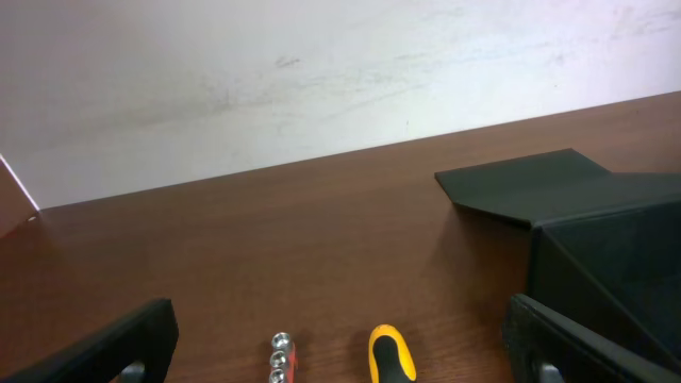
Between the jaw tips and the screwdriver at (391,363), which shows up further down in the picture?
the screwdriver at (391,363)
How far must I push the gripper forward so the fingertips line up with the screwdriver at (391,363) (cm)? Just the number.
8.6
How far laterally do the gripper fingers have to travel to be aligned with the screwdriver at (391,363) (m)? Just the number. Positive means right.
0.034
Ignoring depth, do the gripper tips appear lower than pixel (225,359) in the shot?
no
